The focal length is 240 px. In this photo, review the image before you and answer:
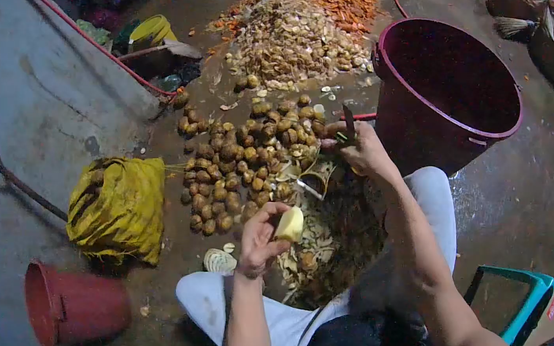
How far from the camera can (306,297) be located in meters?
0.834

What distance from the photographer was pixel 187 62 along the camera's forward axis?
143.3 centimetres

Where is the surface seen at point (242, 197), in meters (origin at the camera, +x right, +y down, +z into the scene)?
(-0.155, 0.106, 1.060)

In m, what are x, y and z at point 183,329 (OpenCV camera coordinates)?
(-0.470, 0.769, 0.953)

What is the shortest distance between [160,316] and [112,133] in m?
1.040

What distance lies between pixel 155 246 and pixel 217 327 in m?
0.730

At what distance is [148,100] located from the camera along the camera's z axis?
4.248 feet

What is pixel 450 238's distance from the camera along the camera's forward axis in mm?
370

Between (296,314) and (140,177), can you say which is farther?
(140,177)

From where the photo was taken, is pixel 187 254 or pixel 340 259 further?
pixel 187 254

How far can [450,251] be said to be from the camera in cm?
36.9

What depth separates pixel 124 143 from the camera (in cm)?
123.1

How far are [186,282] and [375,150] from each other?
45.5 centimetres

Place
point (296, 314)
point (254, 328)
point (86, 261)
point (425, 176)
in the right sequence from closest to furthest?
1. point (254, 328)
2. point (425, 176)
3. point (296, 314)
4. point (86, 261)

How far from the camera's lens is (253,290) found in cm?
37.7

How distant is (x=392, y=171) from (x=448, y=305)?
23.0 centimetres

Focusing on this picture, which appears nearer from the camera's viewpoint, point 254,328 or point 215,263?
point 254,328

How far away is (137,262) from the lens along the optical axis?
3.132ft

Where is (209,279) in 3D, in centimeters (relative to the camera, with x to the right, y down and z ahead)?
(-14.7, 22.8, 47.1)

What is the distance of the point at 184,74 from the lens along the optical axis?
1418 mm

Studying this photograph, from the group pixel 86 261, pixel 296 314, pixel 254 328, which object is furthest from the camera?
pixel 86 261

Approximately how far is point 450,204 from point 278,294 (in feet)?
2.488

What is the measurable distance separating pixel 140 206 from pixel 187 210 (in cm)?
25.7
